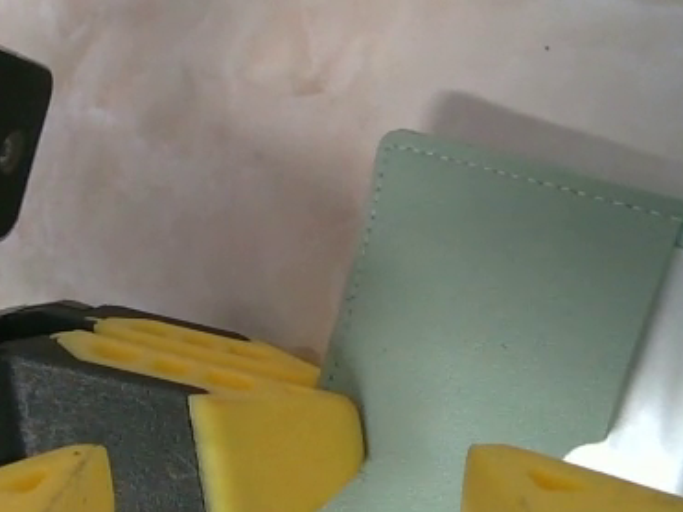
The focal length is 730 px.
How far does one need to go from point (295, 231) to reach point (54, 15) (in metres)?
0.179

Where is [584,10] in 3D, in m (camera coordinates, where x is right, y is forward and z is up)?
(0.045, 0.135, 0.046)

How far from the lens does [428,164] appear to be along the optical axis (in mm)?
147

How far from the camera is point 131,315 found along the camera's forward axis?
17.9cm

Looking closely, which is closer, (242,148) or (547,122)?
(547,122)

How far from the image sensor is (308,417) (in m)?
0.142

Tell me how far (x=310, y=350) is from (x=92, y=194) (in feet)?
0.407

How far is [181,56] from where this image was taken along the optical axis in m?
0.226

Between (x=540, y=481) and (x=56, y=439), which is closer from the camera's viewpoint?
(x=540, y=481)

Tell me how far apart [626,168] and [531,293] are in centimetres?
2.7

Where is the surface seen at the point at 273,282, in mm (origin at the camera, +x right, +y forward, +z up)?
(-18, 192, -7)

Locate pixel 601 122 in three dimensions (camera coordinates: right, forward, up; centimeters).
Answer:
(4.7, 13.3, 2.4)

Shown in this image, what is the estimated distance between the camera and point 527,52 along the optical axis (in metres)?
0.143

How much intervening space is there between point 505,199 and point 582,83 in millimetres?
26

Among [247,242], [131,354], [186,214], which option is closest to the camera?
[131,354]

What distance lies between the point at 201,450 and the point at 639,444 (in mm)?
74

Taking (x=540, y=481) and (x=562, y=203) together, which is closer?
(x=540, y=481)

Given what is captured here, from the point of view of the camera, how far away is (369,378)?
15.3cm

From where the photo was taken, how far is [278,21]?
19.4cm

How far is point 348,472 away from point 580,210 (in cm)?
6.8

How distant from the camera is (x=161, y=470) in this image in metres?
0.128

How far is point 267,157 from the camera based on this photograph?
195mm

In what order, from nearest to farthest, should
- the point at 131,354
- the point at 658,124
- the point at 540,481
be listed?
the point at 540,481
the point at 658,124
the point at 131,354
